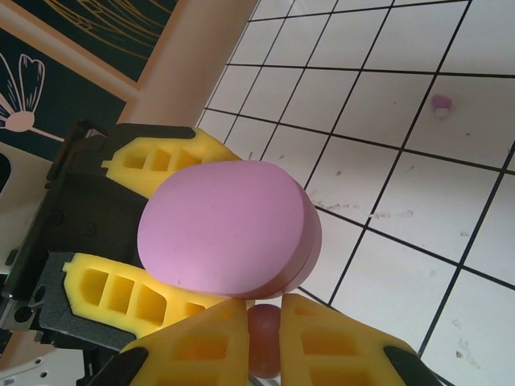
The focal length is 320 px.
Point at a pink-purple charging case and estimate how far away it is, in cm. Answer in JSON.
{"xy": [231, 229], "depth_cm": 8.7}
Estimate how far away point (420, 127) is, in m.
0.362
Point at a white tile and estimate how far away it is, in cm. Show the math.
Pixel: (323, 90)
Edges: (305, 126), (332, 70)
Size in the image = sqrt((332 - 305)^2 + (126 - 70)^2) = 62 px
Real size: about 9.3 cm
Distance = focal length * real size / size in the image = 320 * 9.3 / 62 = 48.0 cm
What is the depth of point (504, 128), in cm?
31.1
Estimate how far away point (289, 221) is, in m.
0.082
